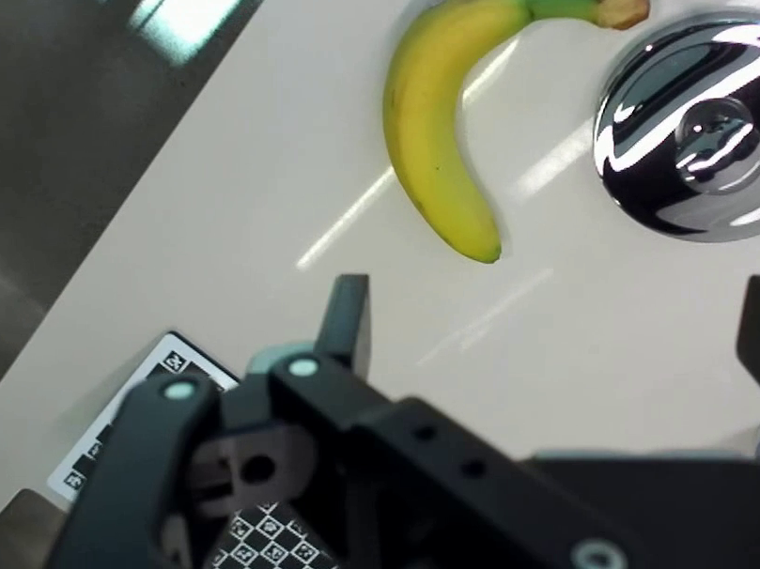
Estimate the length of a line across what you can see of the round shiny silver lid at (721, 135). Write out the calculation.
Physical span ~ 13.3 cm
Endpoints: (721, 12), (721, 240)
Apparent span = 240 - 12 = 228 px
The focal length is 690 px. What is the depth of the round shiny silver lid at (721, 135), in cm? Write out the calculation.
Depth = focal length * physical span / apparent span = 690 * 13.3 / 228 = 40.2 cm
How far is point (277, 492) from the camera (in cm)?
11.7
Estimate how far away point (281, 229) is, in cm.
49.0
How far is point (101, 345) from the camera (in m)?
0.60
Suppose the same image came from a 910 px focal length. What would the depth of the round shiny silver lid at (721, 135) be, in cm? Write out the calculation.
Depth = focal length * physical span / apparent span = 910 * 13.3 / 228 = 53.1 cm
